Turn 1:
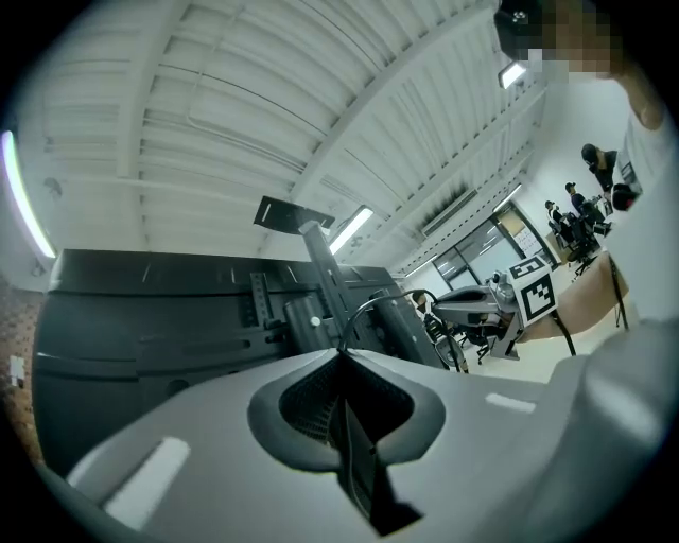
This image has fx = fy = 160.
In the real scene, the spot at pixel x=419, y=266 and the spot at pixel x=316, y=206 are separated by 445 cm, point to point.
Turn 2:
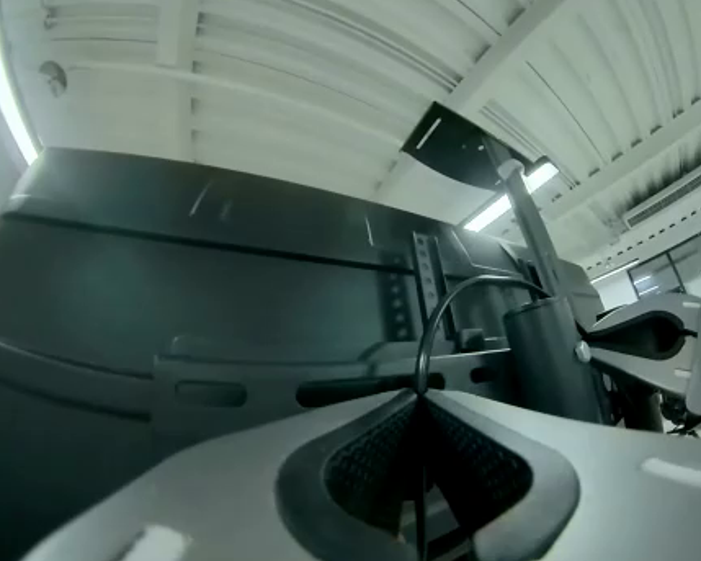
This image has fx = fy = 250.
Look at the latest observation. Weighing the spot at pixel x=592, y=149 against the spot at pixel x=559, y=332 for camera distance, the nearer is the spot at pixel x=559, y=332.
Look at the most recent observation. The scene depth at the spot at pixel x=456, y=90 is 108 cm.
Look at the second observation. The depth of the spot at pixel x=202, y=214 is 23 cm.
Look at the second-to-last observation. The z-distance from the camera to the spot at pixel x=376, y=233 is 276 cm.
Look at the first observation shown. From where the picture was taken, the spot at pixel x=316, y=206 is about 182 cm away.
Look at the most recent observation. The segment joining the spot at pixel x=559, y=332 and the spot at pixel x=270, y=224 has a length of 26 cm.
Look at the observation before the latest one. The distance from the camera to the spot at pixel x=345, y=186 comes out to 171 cm.
